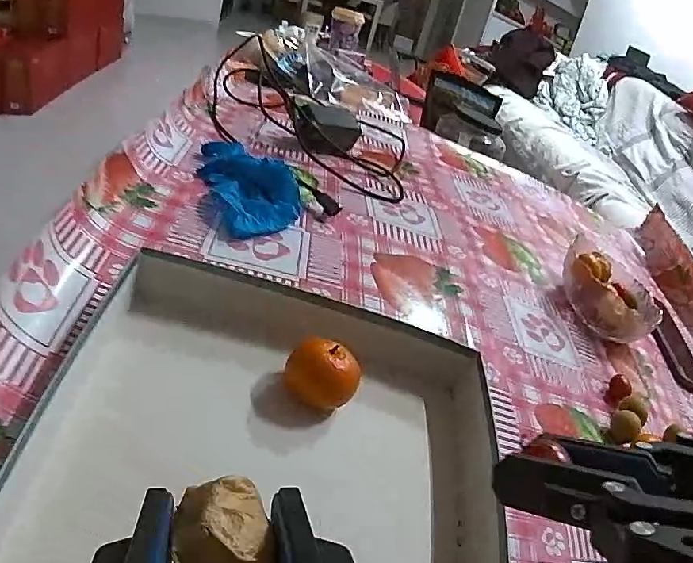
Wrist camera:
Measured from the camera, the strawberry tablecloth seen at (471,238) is 484 mm away.
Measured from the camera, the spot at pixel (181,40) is 3242 mm away.
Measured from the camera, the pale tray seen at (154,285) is 257 mm away.
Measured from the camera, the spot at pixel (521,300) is 425 mm away.
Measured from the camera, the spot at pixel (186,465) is 193 mm away.
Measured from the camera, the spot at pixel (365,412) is 254 mm away.
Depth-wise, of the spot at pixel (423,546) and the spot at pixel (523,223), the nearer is the spot at pixel (423,546).
